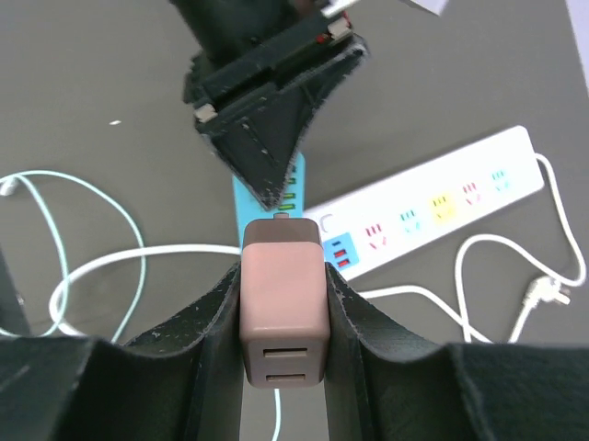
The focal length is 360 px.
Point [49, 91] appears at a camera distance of 31.2 centimetres.
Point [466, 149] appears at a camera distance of 39.5 centimetres.
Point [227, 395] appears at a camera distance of 9.6 centimetres.
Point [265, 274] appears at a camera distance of 11.1 centimetres.
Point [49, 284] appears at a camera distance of 30.9 centimetres.
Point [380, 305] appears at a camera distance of 39.3 centimetres.
